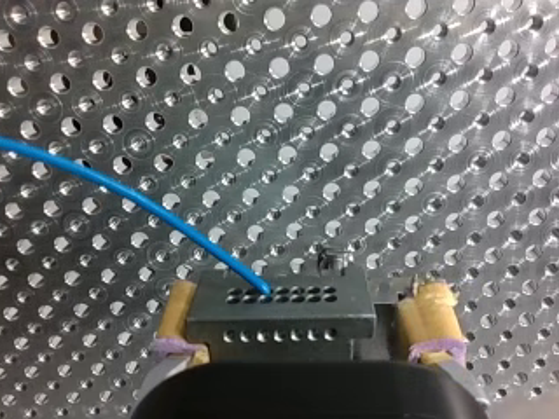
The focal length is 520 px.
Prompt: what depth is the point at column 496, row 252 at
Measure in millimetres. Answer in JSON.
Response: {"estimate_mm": 265}

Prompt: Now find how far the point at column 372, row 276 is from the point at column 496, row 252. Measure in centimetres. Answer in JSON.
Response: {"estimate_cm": 6.4}

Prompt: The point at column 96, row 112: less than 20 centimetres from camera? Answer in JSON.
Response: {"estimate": false}

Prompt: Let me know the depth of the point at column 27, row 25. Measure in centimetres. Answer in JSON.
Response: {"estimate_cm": 23.8}

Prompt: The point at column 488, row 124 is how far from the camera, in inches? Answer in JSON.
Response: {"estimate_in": 9.6}

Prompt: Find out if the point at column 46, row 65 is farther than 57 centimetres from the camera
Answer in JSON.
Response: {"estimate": false}

